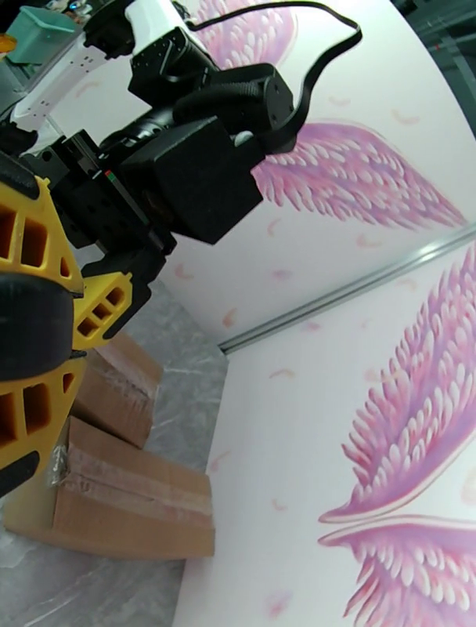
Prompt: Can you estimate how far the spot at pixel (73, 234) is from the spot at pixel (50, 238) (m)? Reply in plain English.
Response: They're about 0.143 m apart.

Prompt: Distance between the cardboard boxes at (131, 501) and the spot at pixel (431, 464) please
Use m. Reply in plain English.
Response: They're about 0.434 m apart.

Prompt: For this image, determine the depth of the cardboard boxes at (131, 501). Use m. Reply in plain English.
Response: 0.297 m.

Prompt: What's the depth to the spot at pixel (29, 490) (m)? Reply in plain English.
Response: 0.268 m.

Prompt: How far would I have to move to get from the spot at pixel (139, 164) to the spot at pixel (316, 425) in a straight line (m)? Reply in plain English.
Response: About 0.611 m.

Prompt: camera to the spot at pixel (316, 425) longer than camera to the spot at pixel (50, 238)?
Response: yep

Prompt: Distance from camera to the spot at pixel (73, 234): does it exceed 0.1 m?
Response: yep

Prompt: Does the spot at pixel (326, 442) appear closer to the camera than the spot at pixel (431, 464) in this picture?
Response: nope

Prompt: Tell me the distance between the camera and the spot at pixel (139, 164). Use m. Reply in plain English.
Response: It's 0.100 m away.

